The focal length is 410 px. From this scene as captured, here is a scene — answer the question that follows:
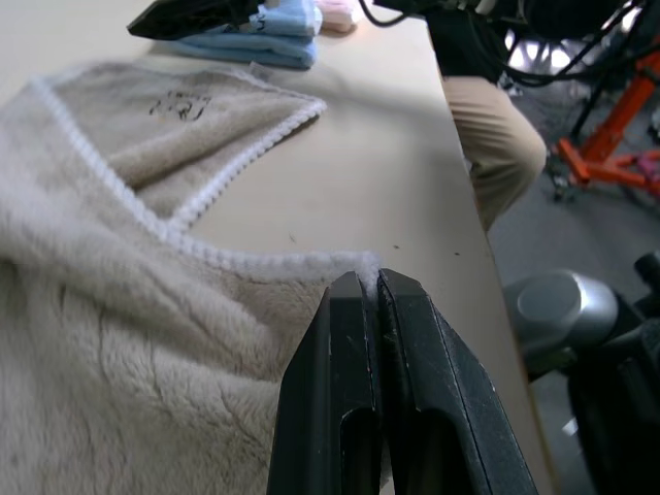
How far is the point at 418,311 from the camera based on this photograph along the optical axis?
0.243ft

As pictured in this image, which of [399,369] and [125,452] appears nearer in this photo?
[399,369]

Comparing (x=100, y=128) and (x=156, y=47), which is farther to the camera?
(x=156, y=47)

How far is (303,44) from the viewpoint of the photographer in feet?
1.364

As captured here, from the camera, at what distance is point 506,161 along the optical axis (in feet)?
2.977

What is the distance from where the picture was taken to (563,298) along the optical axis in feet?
1.204

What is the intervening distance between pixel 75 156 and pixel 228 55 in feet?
0.882

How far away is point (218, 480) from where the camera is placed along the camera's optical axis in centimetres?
8.7

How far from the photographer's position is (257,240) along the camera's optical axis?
0.726 ft

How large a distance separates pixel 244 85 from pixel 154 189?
0.158 m

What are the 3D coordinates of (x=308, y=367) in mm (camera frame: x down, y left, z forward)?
(19, 3, 64)

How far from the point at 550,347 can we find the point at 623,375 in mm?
77

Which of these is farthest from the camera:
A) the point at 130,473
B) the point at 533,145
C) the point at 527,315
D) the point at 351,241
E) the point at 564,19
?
the point at 533,145

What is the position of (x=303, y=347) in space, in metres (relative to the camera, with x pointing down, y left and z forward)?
(0.016, 0.004, 0.069)

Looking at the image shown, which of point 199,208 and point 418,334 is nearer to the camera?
point 418,334

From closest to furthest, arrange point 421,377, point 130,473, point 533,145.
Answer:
point 421,377 → point 130,473 → point 533,145

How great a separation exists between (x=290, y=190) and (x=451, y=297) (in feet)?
0.390

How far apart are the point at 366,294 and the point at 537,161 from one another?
0.959 m

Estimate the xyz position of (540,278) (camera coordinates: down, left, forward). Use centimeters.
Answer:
(2.9, -20.9, 39.8)

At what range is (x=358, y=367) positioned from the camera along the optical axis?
6.3cm

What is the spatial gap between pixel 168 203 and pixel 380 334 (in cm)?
19.5

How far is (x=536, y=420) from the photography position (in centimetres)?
16.7

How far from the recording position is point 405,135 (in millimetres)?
336
